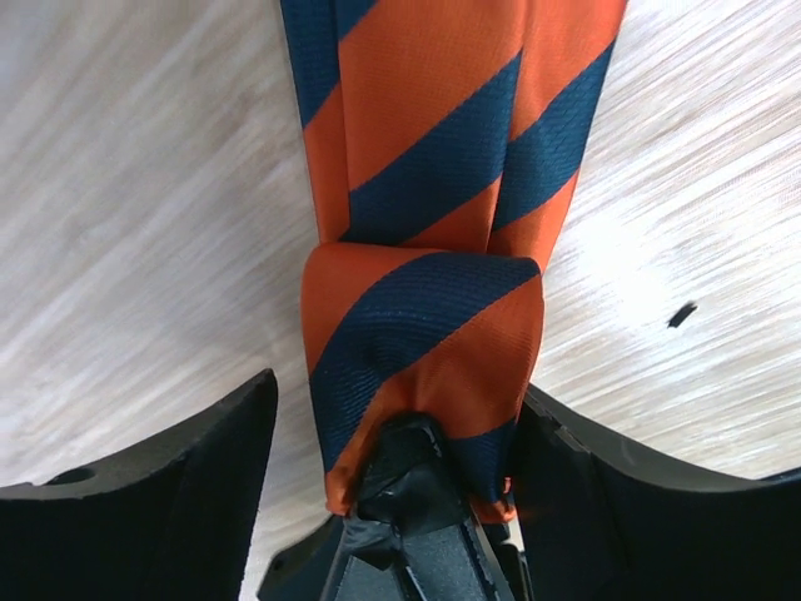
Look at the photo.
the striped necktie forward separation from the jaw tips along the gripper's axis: 0.5 cm
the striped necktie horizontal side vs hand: right
